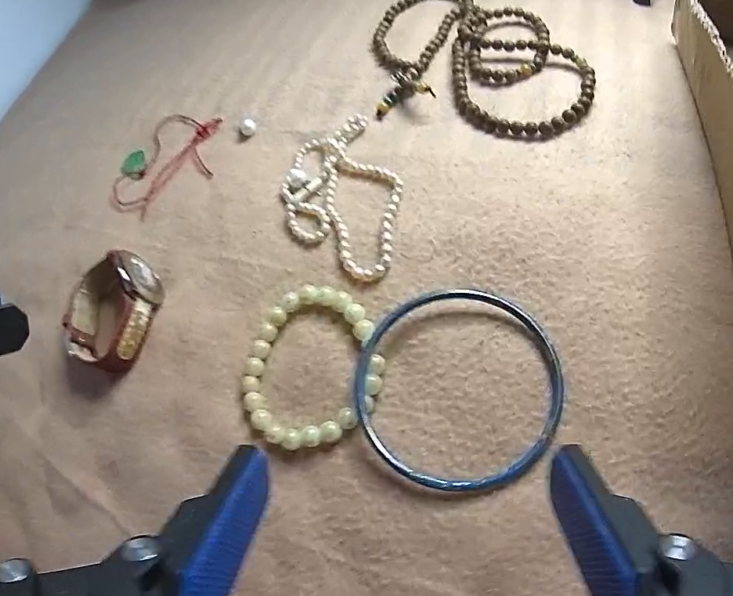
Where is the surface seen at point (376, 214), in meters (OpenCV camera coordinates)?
(0.004, -0.036, 0.204)

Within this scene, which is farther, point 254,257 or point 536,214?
point 254,257

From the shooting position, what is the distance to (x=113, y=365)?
0.20 m

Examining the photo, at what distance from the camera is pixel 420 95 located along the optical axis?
0.766 ft

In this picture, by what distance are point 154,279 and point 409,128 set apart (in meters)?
0.14

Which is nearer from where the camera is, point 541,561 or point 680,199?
point 541,561

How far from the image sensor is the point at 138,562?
2.68 inches

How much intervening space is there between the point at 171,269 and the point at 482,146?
0.520 feet

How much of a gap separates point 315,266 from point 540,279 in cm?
9.1

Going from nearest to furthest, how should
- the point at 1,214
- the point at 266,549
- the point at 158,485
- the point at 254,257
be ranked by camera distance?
the point at 266,549, the point at 158,485, the point at 254,257, the point at 1,214

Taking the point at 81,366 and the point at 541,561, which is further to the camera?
the point at 81,366

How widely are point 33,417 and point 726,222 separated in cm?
35.2

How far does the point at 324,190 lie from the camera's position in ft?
0.71

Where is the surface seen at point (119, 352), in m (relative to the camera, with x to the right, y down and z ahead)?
(-0.112, 0.023, 0.197)

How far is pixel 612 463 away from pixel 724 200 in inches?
4.55

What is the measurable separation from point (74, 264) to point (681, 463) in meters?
0.32

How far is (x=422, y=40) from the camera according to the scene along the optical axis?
257 millimetres

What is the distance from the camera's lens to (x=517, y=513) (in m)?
0.14

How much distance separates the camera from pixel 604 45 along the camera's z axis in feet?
0.72

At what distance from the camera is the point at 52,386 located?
0.726 feet

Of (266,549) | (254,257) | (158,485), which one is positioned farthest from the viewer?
(254,257)

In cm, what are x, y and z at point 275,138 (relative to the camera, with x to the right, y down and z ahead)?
(-5.0, -8.6, 24.7)

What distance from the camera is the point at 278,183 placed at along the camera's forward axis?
0.23m
